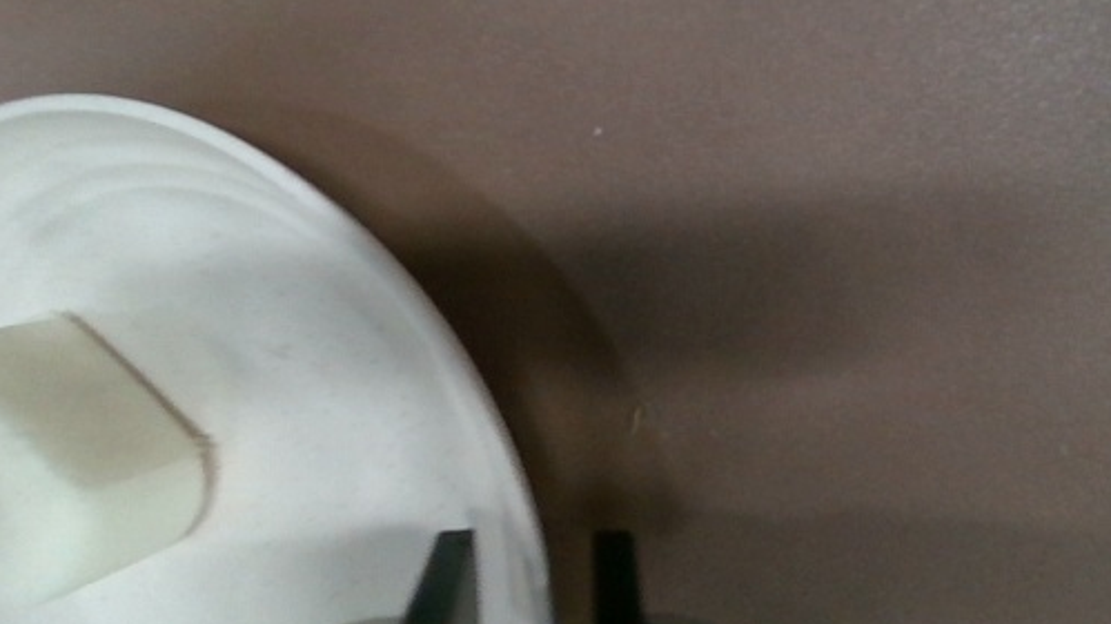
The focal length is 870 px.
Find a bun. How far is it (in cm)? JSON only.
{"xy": [63, 453], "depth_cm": 17.0}
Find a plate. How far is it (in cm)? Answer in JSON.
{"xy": [272, 310], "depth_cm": 17.5}
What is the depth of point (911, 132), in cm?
13.7
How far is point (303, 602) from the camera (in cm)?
19.2
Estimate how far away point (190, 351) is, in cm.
18.6
